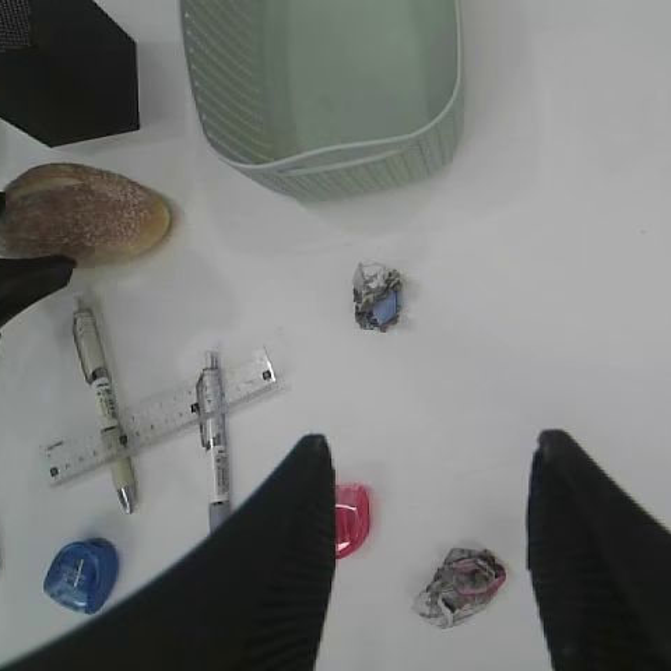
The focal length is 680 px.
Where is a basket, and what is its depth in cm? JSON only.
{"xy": [329, 98], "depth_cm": 47.5}
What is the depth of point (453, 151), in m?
0.431
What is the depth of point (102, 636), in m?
0.065
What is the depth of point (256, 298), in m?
0.456
